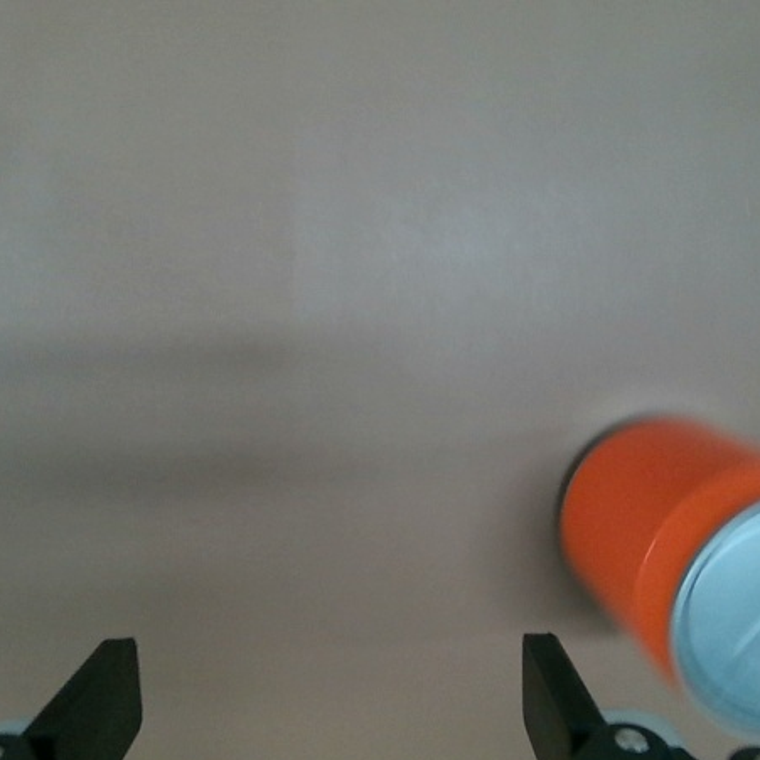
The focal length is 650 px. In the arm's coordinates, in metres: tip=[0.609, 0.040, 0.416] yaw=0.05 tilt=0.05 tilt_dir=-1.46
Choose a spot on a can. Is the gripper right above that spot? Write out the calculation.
Can: pixel (750, 565)
Going straight down, the gripper lands at: (356, 396)
Error right in the image ≈ 0.245 m
Error up in the image ≈ -0.079 m
Image right, in the arm's axes = (cos(yaw), sin(yaw)) = (cos(0.05), sin(0.05)) = (0.999, 0.050)
Image up, in the arm's axes = (-sin(yaw), cos(yaw)) = (-0.050, 0.999)
Move = error right × image right + error up × image up = 0.245 × (0.999, 0.050) + (-0.079) × (-0.050, 0.999) = (0.249, -0.067) m
Goal = tip + move = (0.609, 0.040) + (0.249, -0.067) = (0.858, -0.027) m
Distance to move = √(0.249² + (-0.067)²) = 0.258 m
Lined up (within 0.02 m)? 0.258 ≥ 0.02, so no
